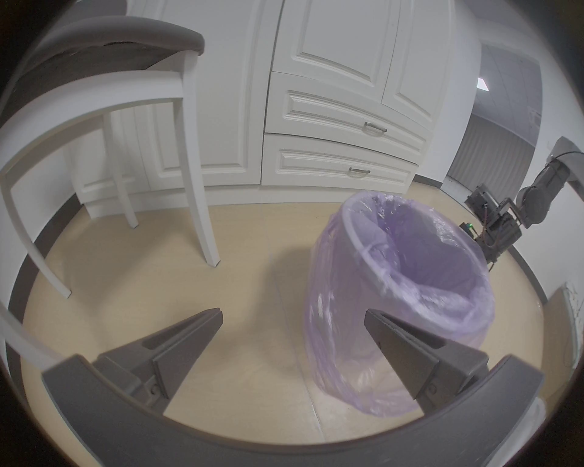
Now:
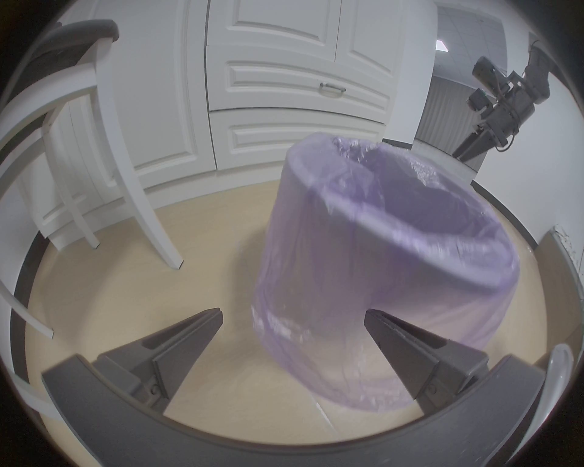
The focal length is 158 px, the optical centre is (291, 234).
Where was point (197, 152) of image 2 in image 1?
[247, 166]
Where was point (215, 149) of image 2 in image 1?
[263, 166]
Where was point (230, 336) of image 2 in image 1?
[252, 334]
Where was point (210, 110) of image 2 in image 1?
[265, 132]
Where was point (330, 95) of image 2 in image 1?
[372, 133]
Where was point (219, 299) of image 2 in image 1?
[246, 301]
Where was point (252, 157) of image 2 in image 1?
[293, 179]
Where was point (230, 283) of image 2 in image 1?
[258, 289]
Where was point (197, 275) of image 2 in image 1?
[231, 276]
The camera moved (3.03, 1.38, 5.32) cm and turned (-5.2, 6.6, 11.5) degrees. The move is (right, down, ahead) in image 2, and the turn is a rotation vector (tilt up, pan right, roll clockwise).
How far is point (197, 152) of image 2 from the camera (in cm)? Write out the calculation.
Match in image 1: (247, 166)
Lens distortion: too large to triangulate
Depth ~ 39.2 cm
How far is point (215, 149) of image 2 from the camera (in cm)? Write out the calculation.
Match in image 1: (263, 166)
Lens distortion: too large to triangulate
Depth ~ 41.2 cm
